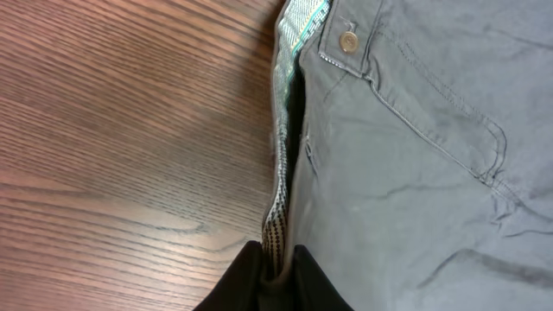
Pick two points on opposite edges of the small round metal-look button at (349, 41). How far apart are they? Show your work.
Real size ≈ 1.7 cm
Edge pixels: (349, 31), (349, 53)
Size in pixels = 53 - 31 = 22 px
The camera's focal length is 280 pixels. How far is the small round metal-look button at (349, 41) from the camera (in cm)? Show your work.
Depth = focal length · real size / size in pixels = 280 · 1.7 / 22 = 21.6 cm
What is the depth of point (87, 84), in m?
0.193
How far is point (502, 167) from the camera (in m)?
0.267
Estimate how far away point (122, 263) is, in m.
0.229
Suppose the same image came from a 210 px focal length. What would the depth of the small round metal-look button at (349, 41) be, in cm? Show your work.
Depth = focal length · real size / size in pixels = 210 · 1.7 / 22 = 16.2 cm
